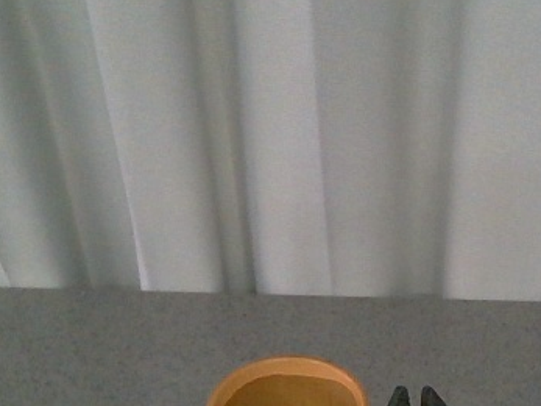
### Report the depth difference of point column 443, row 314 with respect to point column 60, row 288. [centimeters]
-9 cm

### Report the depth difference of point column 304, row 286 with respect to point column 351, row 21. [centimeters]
12 cm

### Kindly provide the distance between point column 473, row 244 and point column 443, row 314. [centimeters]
7 cm

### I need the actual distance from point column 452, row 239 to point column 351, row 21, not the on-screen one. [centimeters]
23 cm

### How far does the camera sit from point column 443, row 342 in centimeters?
54 cm

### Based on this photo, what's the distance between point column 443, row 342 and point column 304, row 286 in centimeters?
15 cm

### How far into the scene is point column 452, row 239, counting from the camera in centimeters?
59 cm

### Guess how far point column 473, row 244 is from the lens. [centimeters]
58 cm

